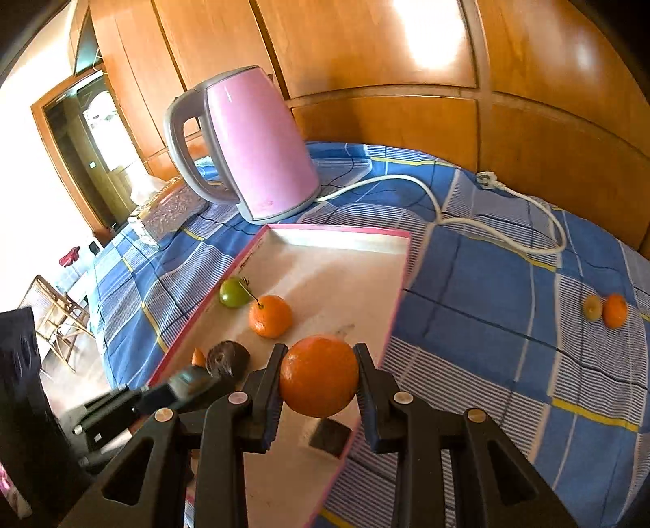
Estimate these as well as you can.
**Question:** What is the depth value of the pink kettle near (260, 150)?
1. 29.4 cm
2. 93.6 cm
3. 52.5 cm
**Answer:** 1

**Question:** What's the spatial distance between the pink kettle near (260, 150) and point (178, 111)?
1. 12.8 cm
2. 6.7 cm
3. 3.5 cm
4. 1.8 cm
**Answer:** 1

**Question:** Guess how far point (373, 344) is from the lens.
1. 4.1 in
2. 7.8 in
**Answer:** 2

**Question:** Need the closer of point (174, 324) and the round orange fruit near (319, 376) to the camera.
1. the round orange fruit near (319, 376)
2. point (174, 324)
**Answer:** 1

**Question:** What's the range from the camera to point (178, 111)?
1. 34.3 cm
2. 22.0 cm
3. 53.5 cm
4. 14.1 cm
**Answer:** 2

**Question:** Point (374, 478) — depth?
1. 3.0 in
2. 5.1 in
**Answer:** 2

